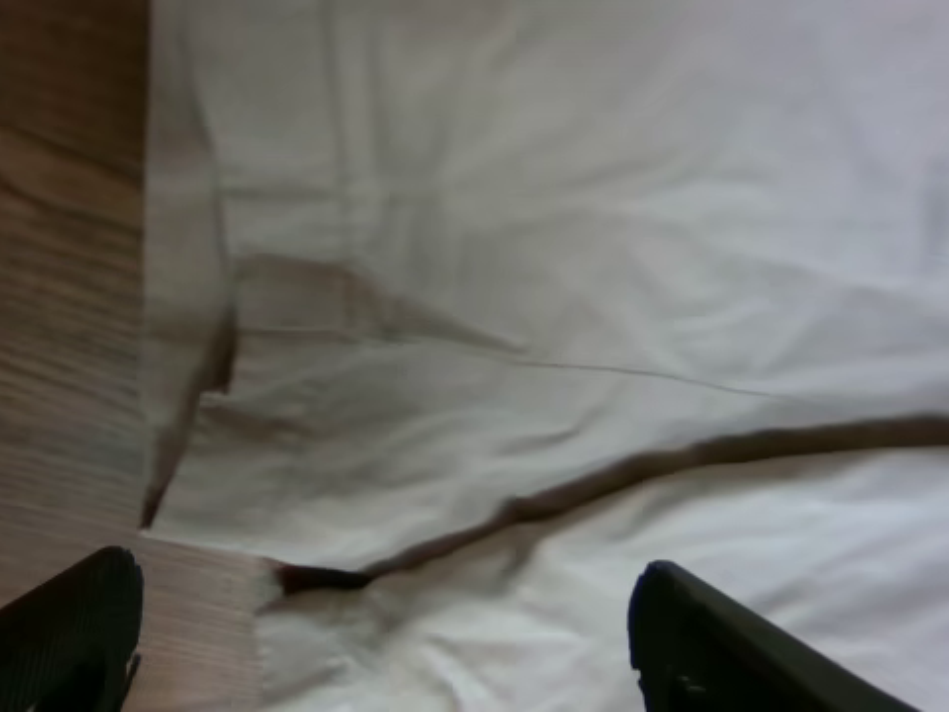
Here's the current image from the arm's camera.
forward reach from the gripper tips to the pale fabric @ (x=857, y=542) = 8.9 centimeters
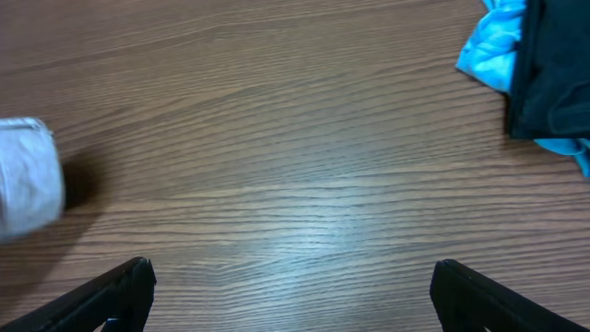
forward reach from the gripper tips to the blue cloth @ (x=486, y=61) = 24.0 centimeters
